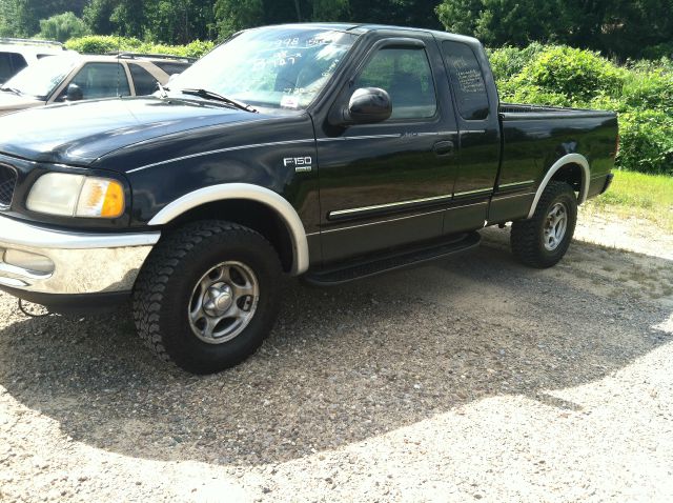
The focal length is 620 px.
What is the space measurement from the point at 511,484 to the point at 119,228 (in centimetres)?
218

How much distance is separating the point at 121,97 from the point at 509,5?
4644 centimetres

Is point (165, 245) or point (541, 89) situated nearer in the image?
point (165, 245)

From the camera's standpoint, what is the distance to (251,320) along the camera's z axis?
361 cm

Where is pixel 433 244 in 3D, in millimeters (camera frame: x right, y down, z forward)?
(750, -53, 4773)

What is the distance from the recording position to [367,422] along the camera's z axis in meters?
3.18

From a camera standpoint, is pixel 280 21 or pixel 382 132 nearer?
pixel 382 132

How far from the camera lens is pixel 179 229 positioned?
10.8ft

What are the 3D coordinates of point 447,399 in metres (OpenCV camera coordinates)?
(0.62, 0.83, 3.46)

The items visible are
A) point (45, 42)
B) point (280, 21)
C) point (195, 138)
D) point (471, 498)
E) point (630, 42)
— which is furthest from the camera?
point (280, 21)

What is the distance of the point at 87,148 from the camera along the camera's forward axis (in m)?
3.03

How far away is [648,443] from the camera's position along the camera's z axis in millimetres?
3205

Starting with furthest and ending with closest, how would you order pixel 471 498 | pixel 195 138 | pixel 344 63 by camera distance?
pixel 344 63 → pixel 195 138 → pixel 471 498

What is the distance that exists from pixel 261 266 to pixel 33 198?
1.22 meters

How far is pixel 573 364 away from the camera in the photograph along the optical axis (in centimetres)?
404

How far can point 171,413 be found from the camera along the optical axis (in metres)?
3.12

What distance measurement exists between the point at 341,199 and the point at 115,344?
1.63 meters

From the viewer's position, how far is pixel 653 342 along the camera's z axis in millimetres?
4527

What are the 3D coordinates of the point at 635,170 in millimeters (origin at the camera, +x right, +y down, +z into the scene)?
(5807, -1561, 12023)

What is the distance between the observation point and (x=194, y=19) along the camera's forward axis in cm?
7469

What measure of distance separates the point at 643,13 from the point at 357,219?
48.6m

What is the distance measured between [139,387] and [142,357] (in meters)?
0.33

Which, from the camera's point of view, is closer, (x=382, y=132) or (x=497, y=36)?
(x=382, y=132)
